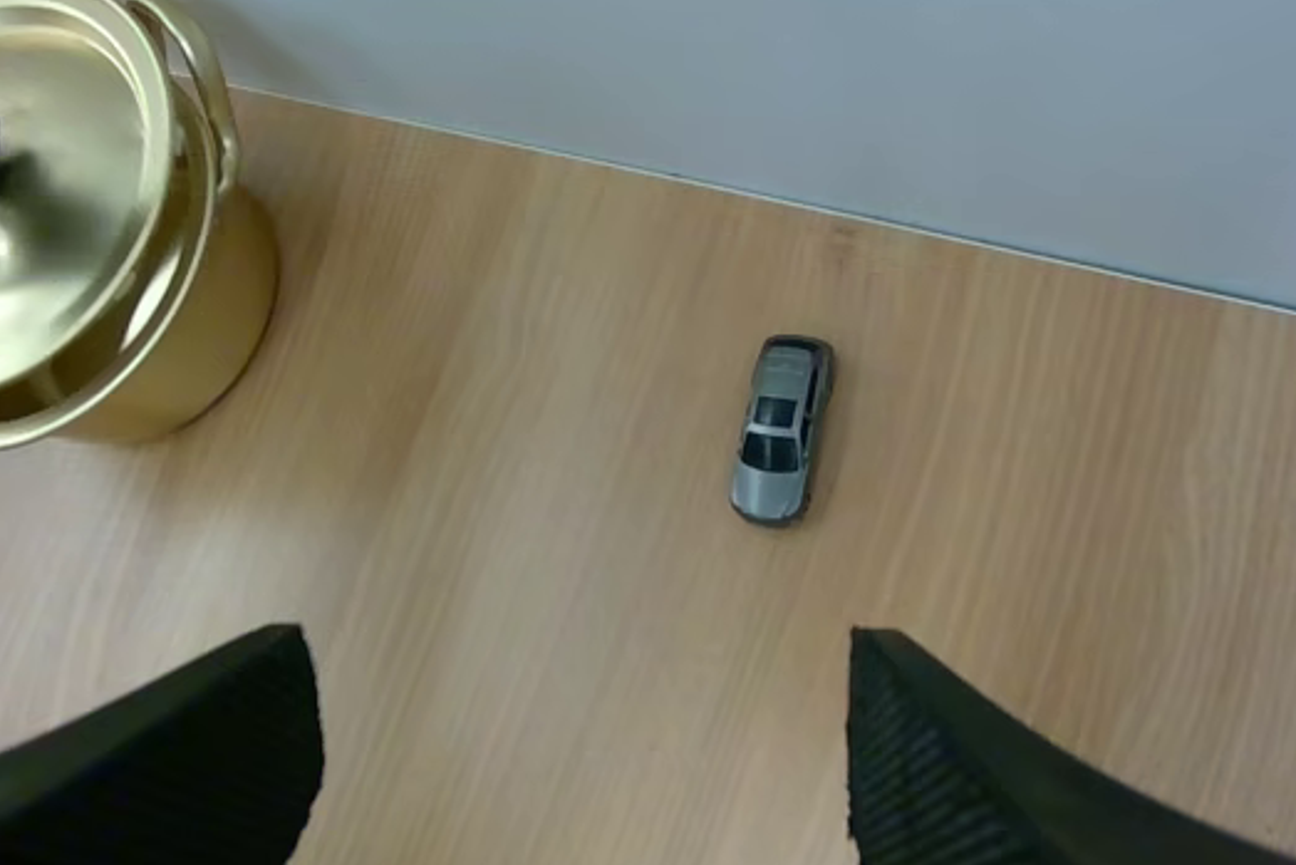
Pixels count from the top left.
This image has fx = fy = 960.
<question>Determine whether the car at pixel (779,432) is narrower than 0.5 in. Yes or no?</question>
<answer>No</answer>
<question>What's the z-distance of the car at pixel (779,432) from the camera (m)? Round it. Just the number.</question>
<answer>0.32</answer>
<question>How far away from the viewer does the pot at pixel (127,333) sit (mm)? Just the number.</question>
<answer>335</answer>
